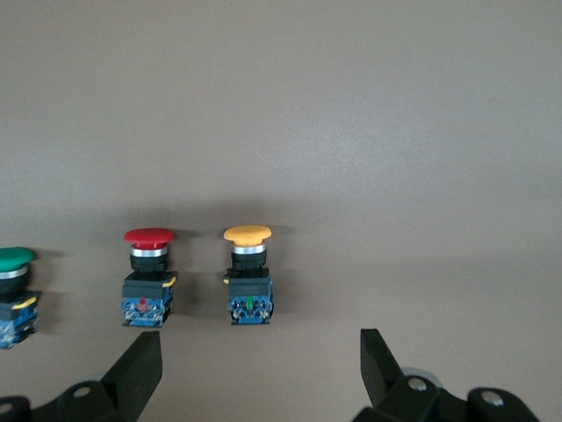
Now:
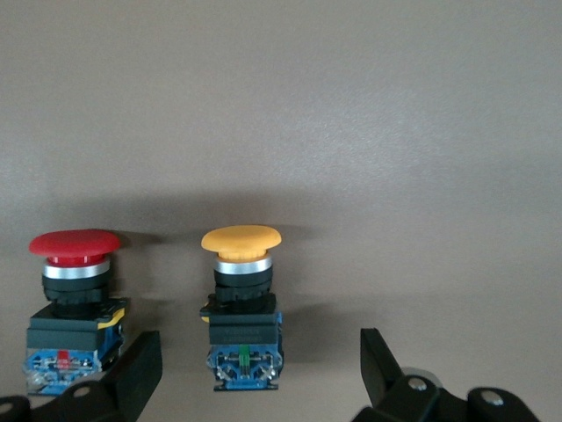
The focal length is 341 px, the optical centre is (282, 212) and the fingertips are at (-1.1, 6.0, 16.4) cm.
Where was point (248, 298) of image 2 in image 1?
[252, 268]
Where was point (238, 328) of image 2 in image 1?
[245, 286]
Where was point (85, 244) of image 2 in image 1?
[154, 237]
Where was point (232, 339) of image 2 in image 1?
[242, 293]
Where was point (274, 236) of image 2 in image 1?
[267, 232]
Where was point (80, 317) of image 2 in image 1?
[152, 280]
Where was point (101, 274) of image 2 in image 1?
[163, 255]
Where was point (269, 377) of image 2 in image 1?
[264, 317]
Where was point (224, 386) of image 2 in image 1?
[237, 321]
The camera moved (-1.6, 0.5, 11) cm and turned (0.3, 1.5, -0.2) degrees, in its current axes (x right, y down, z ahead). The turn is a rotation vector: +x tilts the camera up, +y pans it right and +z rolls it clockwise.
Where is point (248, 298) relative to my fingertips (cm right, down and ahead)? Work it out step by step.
In image 1: (252, 268)
Lens distortion: small
With the camera's turn undone = (252, 268) rotated by (-0.3, -1.5, 0.2) degrees = (243, 270)
Parallax in y = 270 - 298 = -28 px
Pixels from centre = 270 - 212 = 58 px
Depth = (focal length · move down - pixels from centre · move ahead) / parallax = (341 · 0.5 - 58 · 11) / (-28) = (170.5 - 638) / (-28) = -467.5 / (-28) = 16.7 cm
Right of the camera = (x - centre x) · depth / focal length = (248 - 282) · 16.7 / 341 = -1.7 cm
Down from the camera = (y - centre y) · depth / focal length = (298 - 212) · 16.7 / 341 = 4.2 cm
From the fingertips = (right, down, depth) - fingertips = (-1.7, 4.2, 16.7) - (-1.1, 6.0, 16.4) = (-0.6, -1.8, 0.3) cm
Between the fingers? maybe
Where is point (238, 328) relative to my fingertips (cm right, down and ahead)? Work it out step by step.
In image 1: (245, 286)
Lens distortion: small
With the camera's turn undone = (245, 286) rotated by (-0.3, -1.5, 0.2) degrees = (236, 288)
Parallax in y = 288 - 328 = -40 px
Pixels from centre = 288 - 212 = 76 px
Depth = (focal length · move down - pixels from centre · move ahead) / parallax = (341 · 0.5 - 76 · 11) / (-40) = (170.5 - 836) / (-40) = -665.5 / (-40) = 16.6 cm
Right of the camera = (x - centre x) · depth / focal length = (238 - 282) · 16.6 / 341 = -2.1 cm
Down from the camera = (y - centre y) · depth / focal length = (328 - 212) · 16.6 / 341 = 5.6 cm
From the fingertips = (right, down, depth) - fingertips = (-2.1, 5.6, 16.6) - (-1.1, 6.0, 16.4) = (-1.0, -0.4, 0.2) cm
Between the fingers? yes
